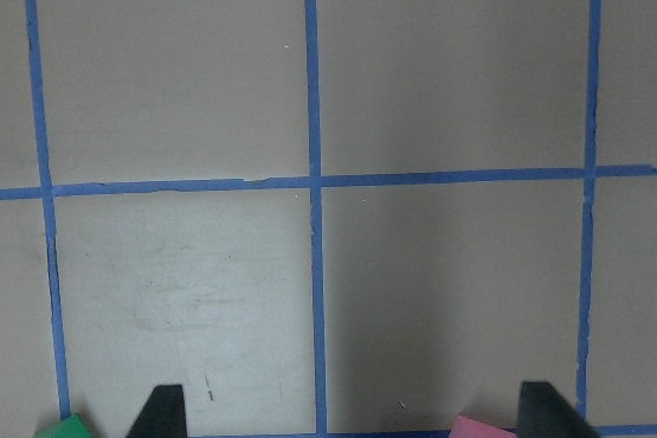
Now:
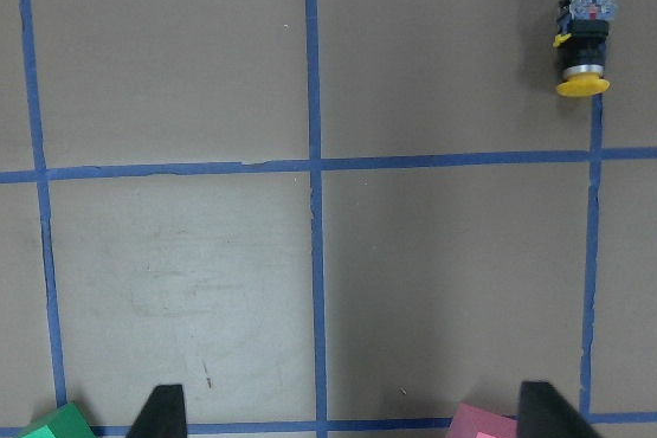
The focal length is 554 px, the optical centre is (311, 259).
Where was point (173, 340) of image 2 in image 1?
[175, 353]
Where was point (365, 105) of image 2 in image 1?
[364, 124]
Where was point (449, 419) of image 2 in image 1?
[447, 431]
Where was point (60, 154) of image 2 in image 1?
[66, 171]
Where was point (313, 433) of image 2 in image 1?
out of view
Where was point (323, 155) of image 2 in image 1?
[323, 173]
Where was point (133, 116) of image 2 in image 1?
[137, 134]
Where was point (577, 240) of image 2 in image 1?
[572, 256]
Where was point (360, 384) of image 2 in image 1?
[359, 397]
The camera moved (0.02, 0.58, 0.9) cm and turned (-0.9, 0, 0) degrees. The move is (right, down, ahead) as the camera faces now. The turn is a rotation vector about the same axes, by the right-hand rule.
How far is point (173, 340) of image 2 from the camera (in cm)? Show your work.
Match in image 1: (175, 353)
Lens distortion: small
Corrected for the turn = (175, 353) rotated by (0.9, 0, 0) degrees = (175, 344)
Shift in y = 344 - 340 = 4 px, too small to triangulate
Depth ~ 49.6 cm
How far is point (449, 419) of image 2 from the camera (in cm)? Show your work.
Match in image 1: (447, 431)
Lens distortion: small
Corrected for the turn = (447, 431) rotated by (0.9, 0, 0) degrees = (446, 422)
Shift in x = 446 - 449 = -3 px, too small to triangulate
Depth ~ 50.2 cm
